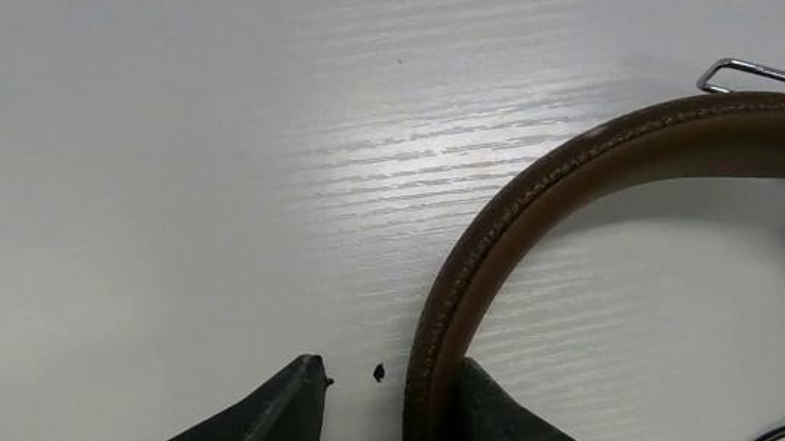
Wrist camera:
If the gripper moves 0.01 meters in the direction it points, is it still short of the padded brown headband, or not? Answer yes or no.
Yes

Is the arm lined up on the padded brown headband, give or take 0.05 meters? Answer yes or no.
No

